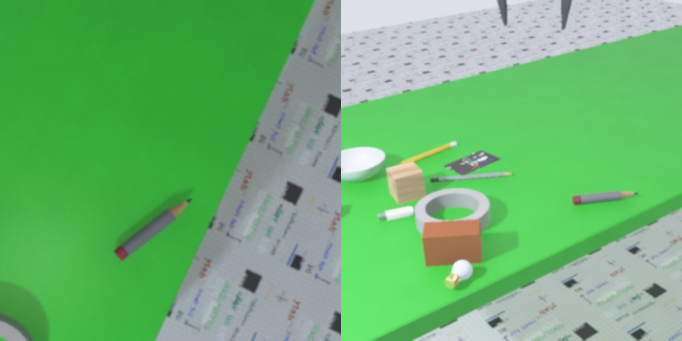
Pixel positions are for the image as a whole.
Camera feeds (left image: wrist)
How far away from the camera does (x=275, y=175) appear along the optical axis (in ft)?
4.047

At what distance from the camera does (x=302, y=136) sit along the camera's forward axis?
1.270m

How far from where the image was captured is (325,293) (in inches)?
48.60

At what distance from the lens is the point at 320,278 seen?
123.6cm

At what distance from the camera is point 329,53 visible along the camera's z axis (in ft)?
4.337

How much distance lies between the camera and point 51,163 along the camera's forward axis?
0.377 metres

